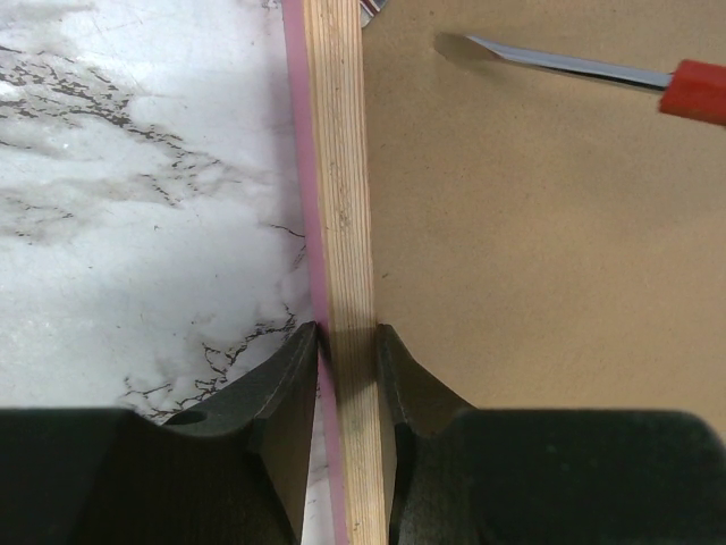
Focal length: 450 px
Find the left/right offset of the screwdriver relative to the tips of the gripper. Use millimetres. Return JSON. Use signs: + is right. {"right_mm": 78}
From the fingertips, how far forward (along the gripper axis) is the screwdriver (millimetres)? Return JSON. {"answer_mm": 11}
